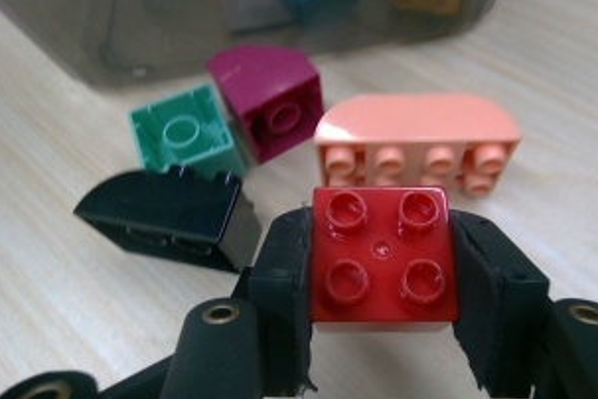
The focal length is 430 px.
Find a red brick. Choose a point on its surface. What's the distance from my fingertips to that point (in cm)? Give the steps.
Where the fingertips would meet: at (376, 240), depth ~ 11.2 cm
Red brick: at (381, 257), depth ~ 9.5 cm
Ahead = object depth - fingertip depth = 9.5 - 11.2 = -1.7 cm
Right of the fingertips ~ 0.0 cm
Down from the fingertips ~ 0.3 cm
Distance = sqrt(ahead**2 + right**2 + down**2) = sqrt((-1.7)**2 + 0.0**2 + 0.3**2) = 1.7 cm
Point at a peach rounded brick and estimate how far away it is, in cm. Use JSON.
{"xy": [419, 137], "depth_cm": 13.3}
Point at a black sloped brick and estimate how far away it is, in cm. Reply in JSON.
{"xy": [172, 218], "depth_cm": 12.5}
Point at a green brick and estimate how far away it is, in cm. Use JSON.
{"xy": [184, 135], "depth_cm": 15.7}
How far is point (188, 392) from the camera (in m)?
0.054
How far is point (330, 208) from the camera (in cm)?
9.9
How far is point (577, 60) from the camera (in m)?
0.187
